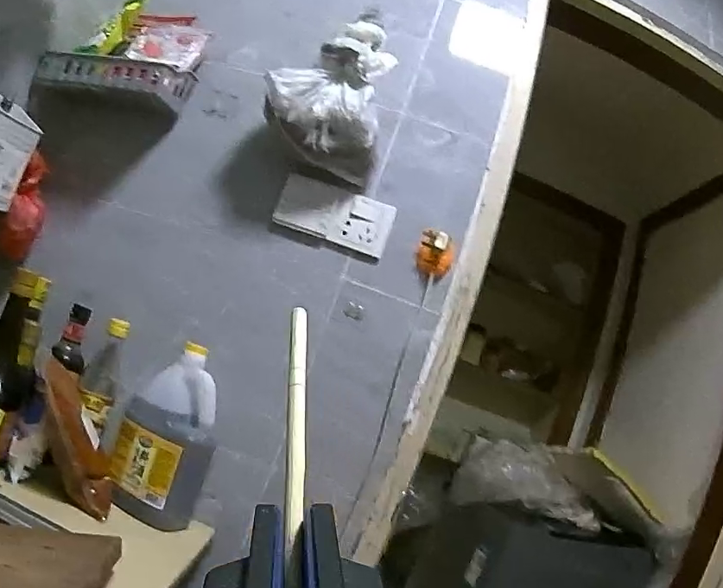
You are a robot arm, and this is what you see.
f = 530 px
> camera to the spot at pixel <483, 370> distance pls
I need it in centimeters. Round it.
~211 centimeters
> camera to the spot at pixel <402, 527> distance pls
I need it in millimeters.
~1790 millimeters
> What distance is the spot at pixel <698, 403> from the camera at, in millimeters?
~1296 millimeters
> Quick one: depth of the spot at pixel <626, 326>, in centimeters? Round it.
~194 centimeters
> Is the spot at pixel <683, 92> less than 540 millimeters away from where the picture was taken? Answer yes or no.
no
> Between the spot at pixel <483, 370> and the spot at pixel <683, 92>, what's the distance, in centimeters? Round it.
~137 centimeters
